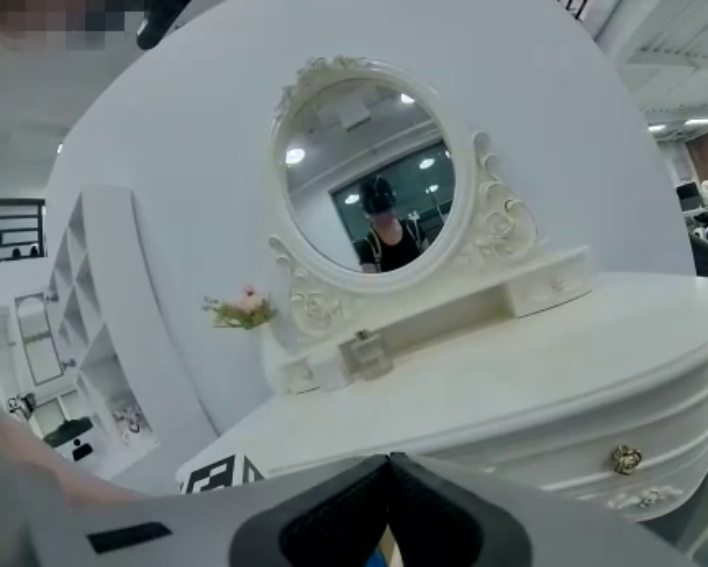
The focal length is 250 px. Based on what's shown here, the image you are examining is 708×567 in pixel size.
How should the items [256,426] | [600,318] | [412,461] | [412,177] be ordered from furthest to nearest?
1. [412,177]
2. [256,426]
3. [600,318]
4. [412,461]

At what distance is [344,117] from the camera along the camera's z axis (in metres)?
0.648

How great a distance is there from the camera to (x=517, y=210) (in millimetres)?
486

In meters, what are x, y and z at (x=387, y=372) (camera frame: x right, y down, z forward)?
(0.060, 0.164, 0.432)

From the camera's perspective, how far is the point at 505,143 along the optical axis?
50.1cm

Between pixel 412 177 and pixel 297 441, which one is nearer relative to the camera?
pixel 297 441

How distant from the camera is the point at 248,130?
0.738 metres

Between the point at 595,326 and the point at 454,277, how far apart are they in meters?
0.327

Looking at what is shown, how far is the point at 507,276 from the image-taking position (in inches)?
15.94

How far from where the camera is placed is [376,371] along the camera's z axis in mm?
434

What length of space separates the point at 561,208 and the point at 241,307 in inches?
32.94

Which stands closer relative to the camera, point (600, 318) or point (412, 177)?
point (600, 318)

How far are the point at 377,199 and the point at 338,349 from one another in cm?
38.8

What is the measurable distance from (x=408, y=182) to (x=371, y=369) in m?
0.456

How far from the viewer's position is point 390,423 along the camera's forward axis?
0.819ft

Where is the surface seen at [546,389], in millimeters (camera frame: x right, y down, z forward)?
(173, 90, 169)

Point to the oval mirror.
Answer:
(372, 182)

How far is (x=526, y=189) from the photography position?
1.592 ft
